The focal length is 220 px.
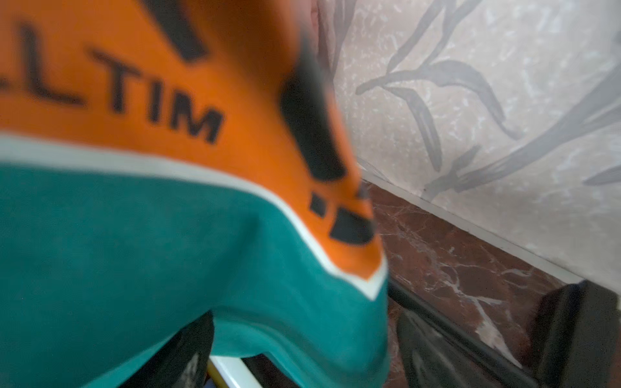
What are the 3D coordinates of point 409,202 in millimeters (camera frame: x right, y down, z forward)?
(167, 12, 343)

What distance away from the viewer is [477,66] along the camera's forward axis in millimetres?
227

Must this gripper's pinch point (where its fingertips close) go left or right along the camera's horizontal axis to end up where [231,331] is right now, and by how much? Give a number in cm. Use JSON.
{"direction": "left", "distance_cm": 3.4}

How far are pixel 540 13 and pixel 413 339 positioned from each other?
266 millimetres

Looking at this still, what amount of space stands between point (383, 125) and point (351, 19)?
14.7 centimetres

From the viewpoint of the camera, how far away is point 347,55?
0.337 meters

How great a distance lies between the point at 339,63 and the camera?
35.5 centimetres

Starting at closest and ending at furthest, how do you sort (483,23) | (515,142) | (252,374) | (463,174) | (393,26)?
(252,374), (483,23), (515,142), (393,26), (463,174)

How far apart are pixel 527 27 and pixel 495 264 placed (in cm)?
22.7

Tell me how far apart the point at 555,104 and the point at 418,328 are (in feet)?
0.845

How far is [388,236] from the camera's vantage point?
0.311 metres

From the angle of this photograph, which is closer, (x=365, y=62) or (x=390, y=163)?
(x=365, y=62)

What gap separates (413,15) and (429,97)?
88 millimetres

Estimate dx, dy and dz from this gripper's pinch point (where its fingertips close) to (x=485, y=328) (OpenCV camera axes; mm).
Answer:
(185, 76, 126)

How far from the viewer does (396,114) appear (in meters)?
0.326

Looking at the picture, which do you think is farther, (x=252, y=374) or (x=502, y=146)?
(x=502, y=146)

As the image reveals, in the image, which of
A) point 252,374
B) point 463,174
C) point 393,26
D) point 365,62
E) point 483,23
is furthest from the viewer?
point 365,62

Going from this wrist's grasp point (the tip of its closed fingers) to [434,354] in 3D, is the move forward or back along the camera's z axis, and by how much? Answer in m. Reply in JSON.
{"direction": "back", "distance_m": 0.029}

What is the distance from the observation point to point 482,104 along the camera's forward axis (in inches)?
9.49

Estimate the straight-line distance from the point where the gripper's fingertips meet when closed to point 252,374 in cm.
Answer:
8.6

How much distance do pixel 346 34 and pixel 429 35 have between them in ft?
0.394

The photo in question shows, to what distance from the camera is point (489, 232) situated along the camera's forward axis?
0.296 m

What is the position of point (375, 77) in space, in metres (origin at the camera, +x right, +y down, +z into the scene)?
(0.106, -0.161, 0.321)

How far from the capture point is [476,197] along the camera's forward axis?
298 mm

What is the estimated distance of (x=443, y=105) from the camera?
27.2cm

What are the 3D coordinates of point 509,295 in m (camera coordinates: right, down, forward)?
(0.225, 0.102, 0.237)
